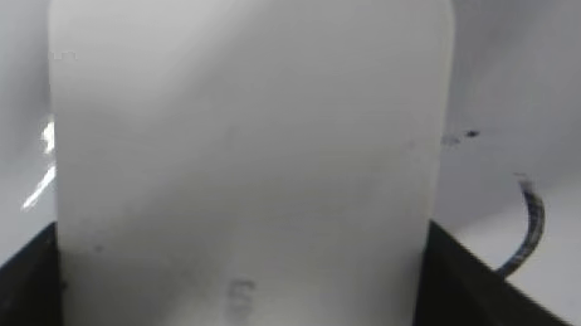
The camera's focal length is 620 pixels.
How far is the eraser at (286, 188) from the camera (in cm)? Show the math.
Physical span ~ 6.2 cm
Opposite edges: (58, 188), (434, 188)
Span in the image = 434 - 58 = 376 px
Depth = focal length * physical span / span in the image = 620 * 6.2 / 376 = 10.2 cm
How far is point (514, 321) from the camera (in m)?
0.082
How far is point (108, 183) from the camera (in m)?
0.102
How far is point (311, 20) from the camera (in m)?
0.095
